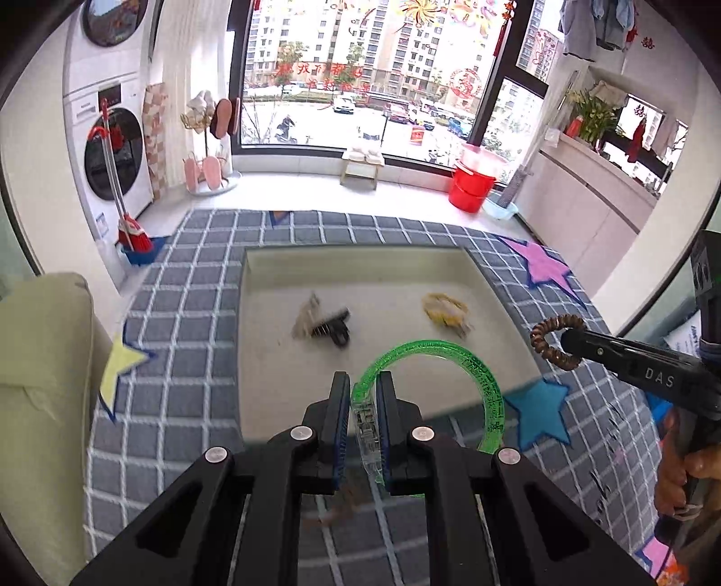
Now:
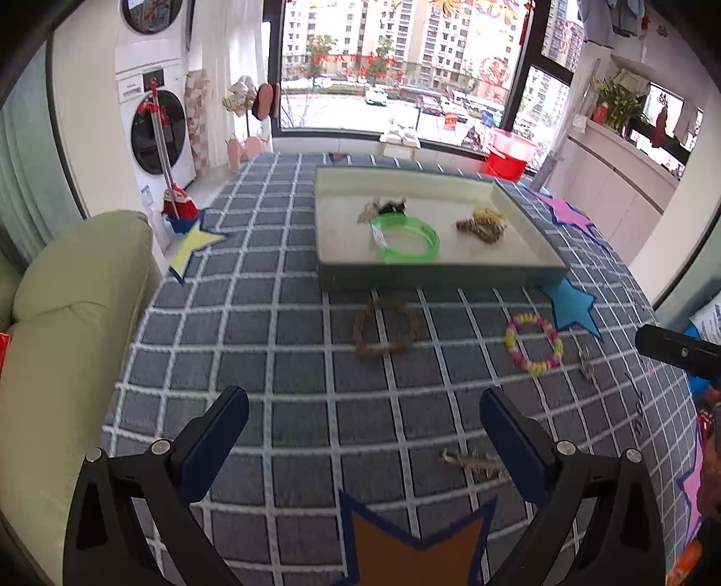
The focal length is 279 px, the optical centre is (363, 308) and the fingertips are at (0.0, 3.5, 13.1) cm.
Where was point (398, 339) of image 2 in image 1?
[337, 507]
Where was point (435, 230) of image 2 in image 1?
[387, 332]
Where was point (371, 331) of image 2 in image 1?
[307, 501]
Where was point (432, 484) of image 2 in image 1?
out of view
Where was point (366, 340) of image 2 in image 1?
[302, 509]
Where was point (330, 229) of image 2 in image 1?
[259, 346]
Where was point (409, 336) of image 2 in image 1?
[349, 502]
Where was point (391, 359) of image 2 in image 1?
[330, 528]
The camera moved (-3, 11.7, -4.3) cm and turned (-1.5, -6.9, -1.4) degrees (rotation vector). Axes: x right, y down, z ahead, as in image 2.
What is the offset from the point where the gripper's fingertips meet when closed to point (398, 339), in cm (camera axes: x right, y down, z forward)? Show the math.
Same point in image 1: (337, 507)
Lens distortion: too large to triangulate
Depth ≈ 21.6 cm
Right of the camera = (x − centre x) × depth ÷ focal length = (398 − 363) × 21.6 ÷ 279 = 2.7 cm
Down from the camera = (y − centre y) × depth ÷ focal length = (339 − 308) × 21.6 ÷ 279 = 2.4 cm
From the fingertips = (right, down, depth) − fingertips = (2.7, 2.4, 21.6) − (0.0, 3.5, 13.1) = (2.7, -1.1, 8.5) cm
Would the fingertips close on that exact spot? no
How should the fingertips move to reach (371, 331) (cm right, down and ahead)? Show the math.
Same point in image 1: (307, 501)
Lens distortion: too large to triangulate
Depth ≈ 21.8 cm
Right of the camera = (x − centre x) × depth ÷ focal length = (371 − 363) × 21.8 ÷ 279 = 0.6 cm
Down from the camera = (y − centre y) × depth ÷ focal length = (331 − 308) × 21.8 ÷ 279 = 1.8 cm
From the fingertips = (right, down, depth) − fingertips = (0.6, 1.8, 21.8) − (0.0, 3.5, 13.1) = (0.6, -1.7, 8.7) cm
Would the fingertips close on that exact spot? no
